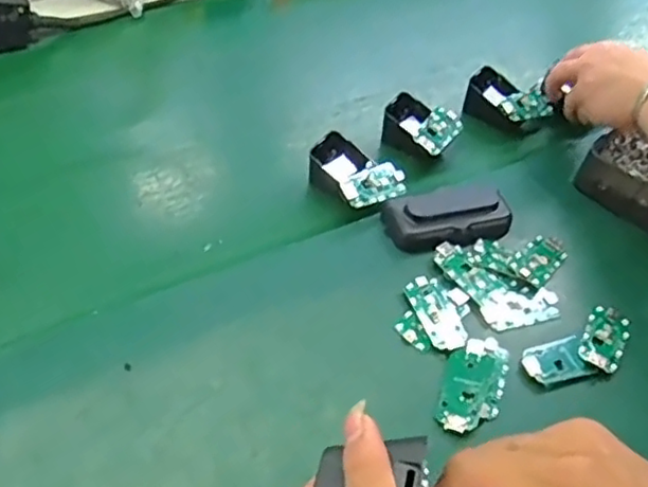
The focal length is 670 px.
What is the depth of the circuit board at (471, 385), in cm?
48.0
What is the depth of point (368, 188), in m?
0.576
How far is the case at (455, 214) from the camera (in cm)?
56.8
